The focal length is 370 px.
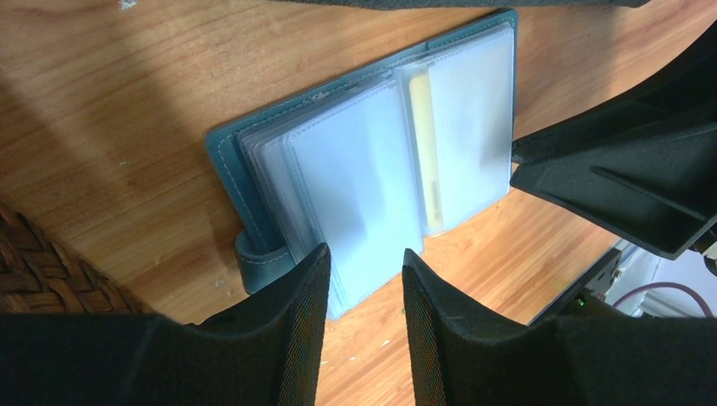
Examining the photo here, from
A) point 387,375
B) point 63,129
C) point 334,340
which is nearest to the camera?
point 63,129

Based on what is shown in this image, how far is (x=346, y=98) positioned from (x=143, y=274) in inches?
3.88

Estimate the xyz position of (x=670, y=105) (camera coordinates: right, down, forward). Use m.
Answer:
(0.151, -0.050, 0.179)

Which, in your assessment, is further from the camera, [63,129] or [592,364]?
[63,129]

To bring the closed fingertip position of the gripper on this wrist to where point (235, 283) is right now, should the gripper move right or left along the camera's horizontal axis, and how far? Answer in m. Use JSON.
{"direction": "left", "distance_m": 0.055}

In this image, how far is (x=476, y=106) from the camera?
178 millimetres

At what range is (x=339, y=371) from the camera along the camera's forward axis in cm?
22.5

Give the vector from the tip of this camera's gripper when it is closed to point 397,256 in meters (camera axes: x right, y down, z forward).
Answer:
(0.017, 0.007, 0.036)

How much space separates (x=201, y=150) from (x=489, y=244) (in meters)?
0.209

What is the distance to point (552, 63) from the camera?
0.220 metres

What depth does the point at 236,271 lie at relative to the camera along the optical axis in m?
0.153

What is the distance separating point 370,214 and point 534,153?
10.8 centimetres

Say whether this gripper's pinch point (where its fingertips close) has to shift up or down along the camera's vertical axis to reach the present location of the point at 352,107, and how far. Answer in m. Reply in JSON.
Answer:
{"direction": "up", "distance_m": 0.056}

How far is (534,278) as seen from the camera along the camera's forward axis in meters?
0.341

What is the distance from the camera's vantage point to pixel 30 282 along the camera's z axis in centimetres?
8.4

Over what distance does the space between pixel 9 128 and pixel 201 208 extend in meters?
0.056

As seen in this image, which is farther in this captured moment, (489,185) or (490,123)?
(489,185)

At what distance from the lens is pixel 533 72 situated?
21.4cm

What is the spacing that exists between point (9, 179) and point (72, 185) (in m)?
0.013

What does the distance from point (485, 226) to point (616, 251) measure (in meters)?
0.299

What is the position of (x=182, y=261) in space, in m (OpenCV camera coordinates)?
(-0.070, 0.021, 0.138)

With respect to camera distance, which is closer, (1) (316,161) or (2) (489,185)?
(1) (316,161)

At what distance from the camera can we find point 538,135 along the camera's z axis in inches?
7.95

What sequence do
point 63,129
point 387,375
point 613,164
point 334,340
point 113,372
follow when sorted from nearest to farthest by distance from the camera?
point 113,372, point 63,129, point 613,164, point 334,340, point 387,375

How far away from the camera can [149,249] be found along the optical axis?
0.424ft

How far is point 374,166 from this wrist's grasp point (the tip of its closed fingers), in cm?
3.6

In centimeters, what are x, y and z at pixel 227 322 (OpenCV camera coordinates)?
(-2.8, 2.3, 7.3)
